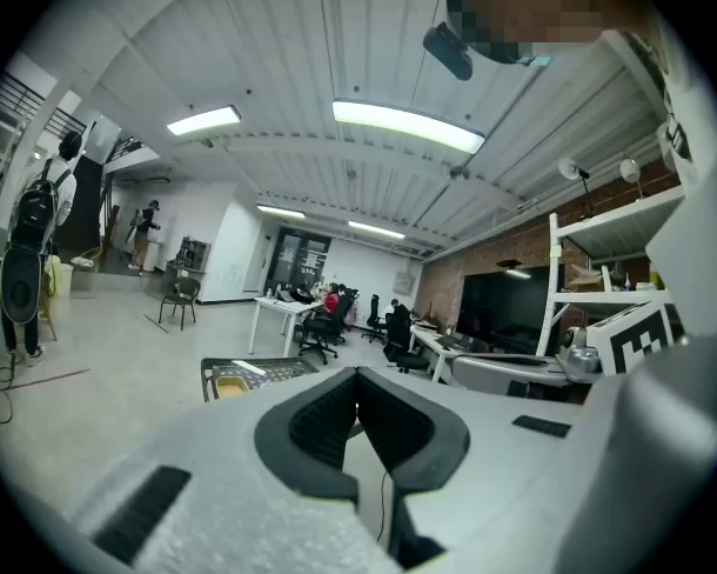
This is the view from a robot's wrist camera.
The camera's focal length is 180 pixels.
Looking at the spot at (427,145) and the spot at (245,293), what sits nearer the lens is the spot at (427,145).
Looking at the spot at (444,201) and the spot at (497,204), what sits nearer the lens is the spot at (497,204).
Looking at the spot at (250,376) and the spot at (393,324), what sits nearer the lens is the spot at (250,376).
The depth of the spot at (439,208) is 2.78 metres.
